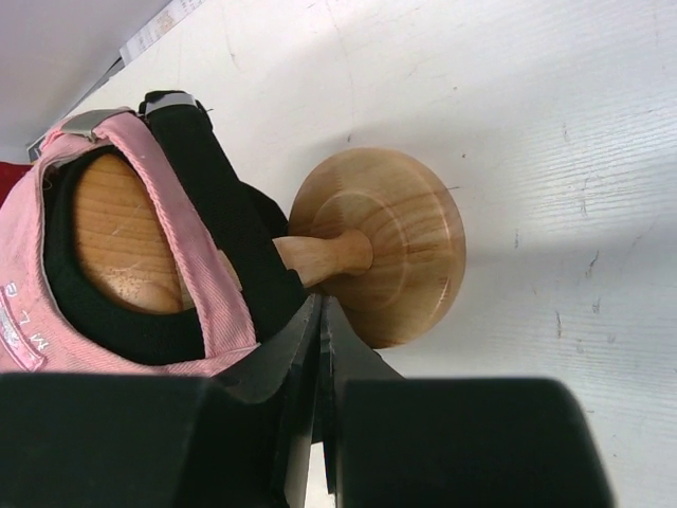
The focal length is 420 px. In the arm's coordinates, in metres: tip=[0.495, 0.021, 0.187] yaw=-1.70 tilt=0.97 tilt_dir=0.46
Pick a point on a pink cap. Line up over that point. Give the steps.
Pink cap: at (38, 341)
Spot straight below the gripper: (485, 260)
Error right in the image ≈ -0.067 m
Error up in the image ≈ -0.011 m
Image right, in the arm's axes = (cos(yaw), sin(yaw)) = (cos(-1.70), sin(-1.70)) = (-0.129, -0.992)
Image up, in the arm's axes = (-sin(yaw), cos(yaw)) = (0.992, -0.129)
Move = error right × image right + error up × image up = -0.067 × (-0.129, -0.992) + (-0.011) × (0.992, -0.129) = (-0.002, 0.068) m
New position = tip + move = (0.495, 0.021) + (-0.002, 0.068) = (0.493, 0.089) m
Length of the move = √((-0.002)² + 0.068²) = 0.068 m
Lined up to begin with (within 0.02 m)? 0.068 ≥ 0.02, so no
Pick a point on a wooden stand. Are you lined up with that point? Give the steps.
Wooden stand: at (374, 221)
Spot straight below the gripper: (485, 260)
Error right in the image ≈ -0.075 m
Error up in the image ≈ 0.025 m
Image right, in the arm's axes = (cos(yaw), sin(yaw)) = (cos(-1.70), sin(-1.70)) = (-0.129, -0.992)
Image up, in the arm's axes = (-sin(yaw), cos(yaw)) = (0.992, -0.129)
Move = error right × image right + error up × image up = -0.075 × (-0.129, -0.992) + 0.025 × (0.992, -0.129) = (0.034, 0.071) m
New position = tip + move = (0.495, 0.021) + (0.034, 0.071) = (0.529, 0.092) m
Length of the move = √(0.034² + 0.071²) = 0.079 m
Lined up (within 0.02 m)? 0.079 ≥ 0.02, so no
